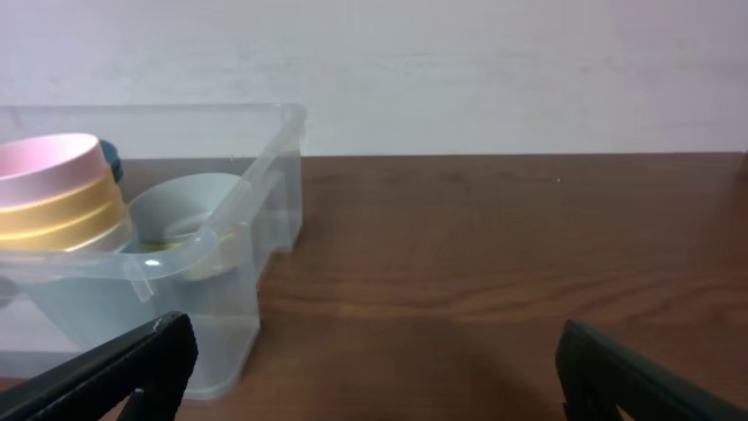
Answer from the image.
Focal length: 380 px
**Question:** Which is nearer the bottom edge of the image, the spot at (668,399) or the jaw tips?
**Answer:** The spot at (668,399).

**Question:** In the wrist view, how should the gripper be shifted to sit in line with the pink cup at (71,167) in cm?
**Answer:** 17.6 cm to the left; 0.2 cm up.

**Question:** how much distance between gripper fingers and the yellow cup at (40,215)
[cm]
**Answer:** 22.6 cm.

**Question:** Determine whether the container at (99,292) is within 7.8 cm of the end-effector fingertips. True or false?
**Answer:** False.

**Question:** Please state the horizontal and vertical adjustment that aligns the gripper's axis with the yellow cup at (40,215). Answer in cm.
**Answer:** 19.0 cm to the left; 2.2 cm down.

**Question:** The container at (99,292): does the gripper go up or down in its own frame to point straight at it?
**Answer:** Down.

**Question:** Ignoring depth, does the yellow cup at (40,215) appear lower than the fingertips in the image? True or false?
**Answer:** False.

